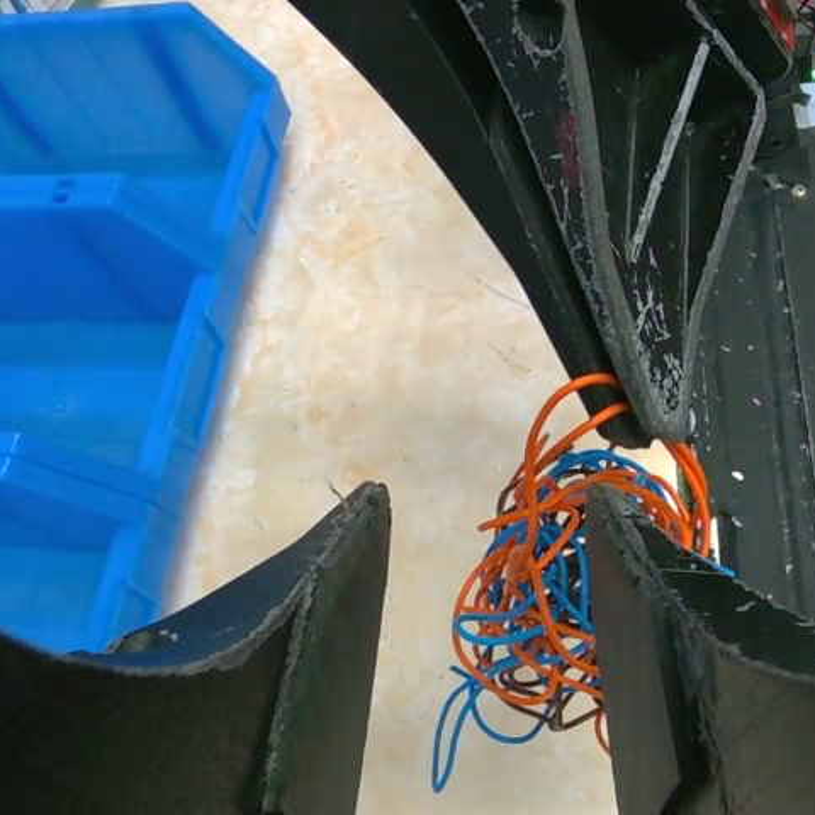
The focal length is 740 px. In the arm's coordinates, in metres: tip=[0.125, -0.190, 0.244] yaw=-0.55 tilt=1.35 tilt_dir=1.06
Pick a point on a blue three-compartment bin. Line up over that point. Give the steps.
Blue three-compartment bin: pixel (5, 247)
Where the gripper would land: (572, 665)
Offset right in the picture ≈ -0.304 m
Offset up in the picture ≈ 0.221 m
Picture right, in the arm's axes = (cos(yaw), sin(yaw)) = (cos(-0.55), sin(-0.55)) = (0.853, -0.523)
Picture up, in the arm's axes = (-sin(yaw), cos(yaw)) = (0.523, 0.853)
Move = offset right × picture right + offset up × picture up = -0.304 × (0.853, -0.523) + 0.221 × (0.523, 0.853) = (-0.144, 0.348) m
Target = tip + move = (0.125, -0.190) + (-0.144, 0.348) = (-0.019, 0.158) m
Distance to move = √((-0.144)² + 0.348²) = 0.377 m
Lined up already (within 0.02 m)? 0.377 ≥ 0.02, so no
